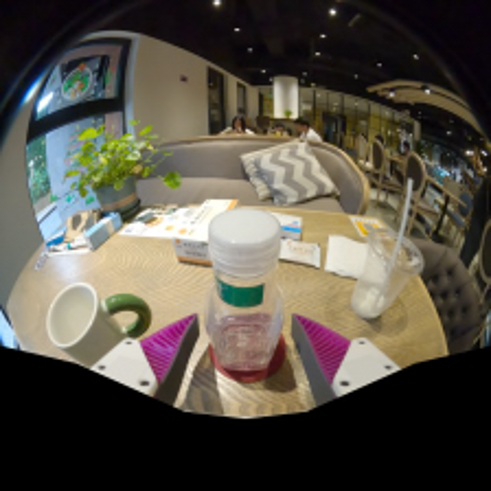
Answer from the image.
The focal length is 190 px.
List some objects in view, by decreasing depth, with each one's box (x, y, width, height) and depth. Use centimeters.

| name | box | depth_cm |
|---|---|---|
| gray sofa | [136, 136, 232, 79] | 135.2 |
| gray zigzag pillow | [254, 142, 86, 64] | 103.0 |
| small cardboard box | [270, 213, 32, 28] | 38.0 |
| blue white tissue box | [83, 213, 40, 37] | 36.6 |
| white paper packet | [281, 239, 39, 28] | 34.6 |
| green potted plant | [64, 125, 116, 94] | 34.5 |
| white napkin | [324, 235, 44, 43] | 32.9 |
| small cardboard box | [173, 199, 66, 66] | 30.1 |
| clear plastic cup | [351, 228, 72, 92] | 19.4 |
| red coaster | [208, 333, 77, 51] | 19.1 |
| clear plastic bottle | [206, 208, 77, 162] | 12.0 |

